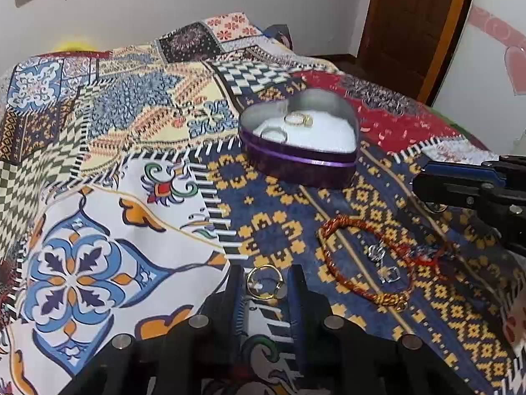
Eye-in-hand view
Query: How far from the camera would you say the heart-shaped tin is, in mm?
Result: 168 mm
Query: I'm about to grab the heart-shaped tin. How wide is it, in mm?
Result: 90 mm
